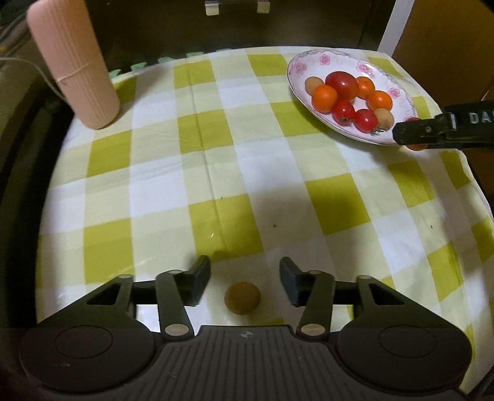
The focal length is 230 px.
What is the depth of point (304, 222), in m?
0.20
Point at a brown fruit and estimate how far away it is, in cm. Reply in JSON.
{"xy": [242, 298], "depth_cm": 17.3}
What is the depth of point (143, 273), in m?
0.18
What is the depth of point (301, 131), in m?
0.24
